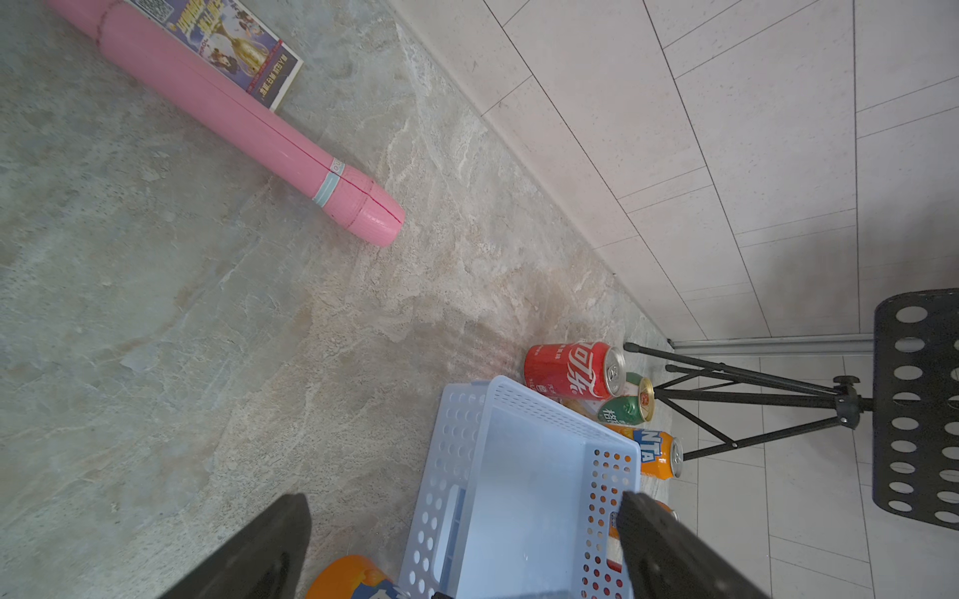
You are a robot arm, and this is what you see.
teleop check: sideways distance from claw to the red can at pixel (581, 371) (meters)? Digits only. Use signs: + is right.
+0.129

What's the planar correction from the current tool axis to the orange can at pixel (351, 579) (meters)? Digits only. Use signs: + is right and up.
(-0.083, -0.183)

Figure out the distance from the fingertips to the basket at pixel (531, 472). (Unit: meters) Digits only.
0.369

Tell me the along-axis distance from the gripper's tips to the orange can at pixel (351, 579). (Unit: meters) Digits only.
0.073

What's the along-axis gap between the gripper tips and the red can at pixel (581, 371) (meters)? Digits only.
0.244

